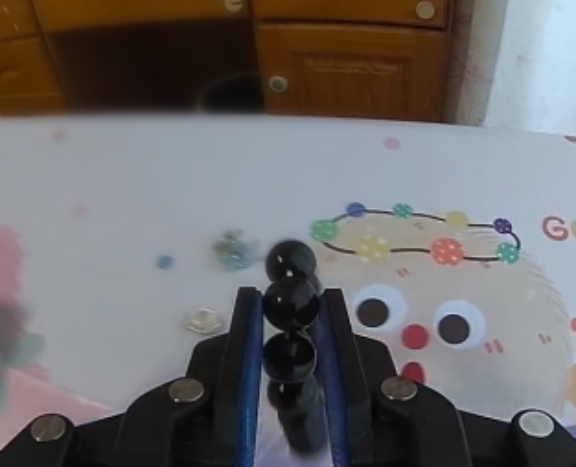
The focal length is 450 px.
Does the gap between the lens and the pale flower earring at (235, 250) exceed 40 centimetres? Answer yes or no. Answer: No
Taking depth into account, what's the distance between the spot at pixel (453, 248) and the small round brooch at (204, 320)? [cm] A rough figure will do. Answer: ~16 centimetres
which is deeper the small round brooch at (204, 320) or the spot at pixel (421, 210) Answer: The spot at pixel (421, 210)
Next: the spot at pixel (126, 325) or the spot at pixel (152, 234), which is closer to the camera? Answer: The spot at pixel (126, 325)
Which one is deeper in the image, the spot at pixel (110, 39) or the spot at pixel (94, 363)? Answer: The spot at pixel (110, 39)
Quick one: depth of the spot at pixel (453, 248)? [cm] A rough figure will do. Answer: ~27 centimetres
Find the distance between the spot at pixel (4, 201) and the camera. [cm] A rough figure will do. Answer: ~33 centimetres
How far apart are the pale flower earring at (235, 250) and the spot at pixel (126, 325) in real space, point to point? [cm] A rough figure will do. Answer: ~8 centimetres
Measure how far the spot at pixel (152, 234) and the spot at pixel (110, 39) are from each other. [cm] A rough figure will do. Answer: ~92 centimetres
